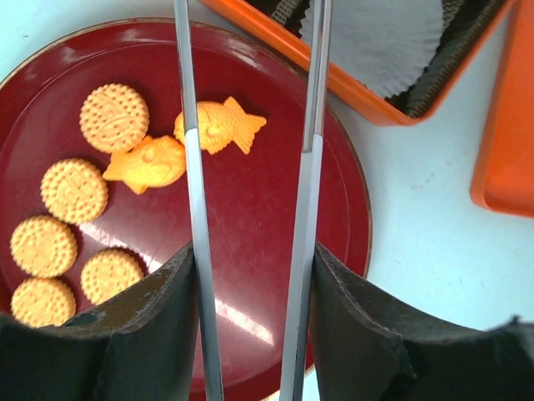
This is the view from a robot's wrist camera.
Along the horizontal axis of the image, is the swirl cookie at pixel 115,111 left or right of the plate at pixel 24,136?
right
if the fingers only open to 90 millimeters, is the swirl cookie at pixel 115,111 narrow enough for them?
yep
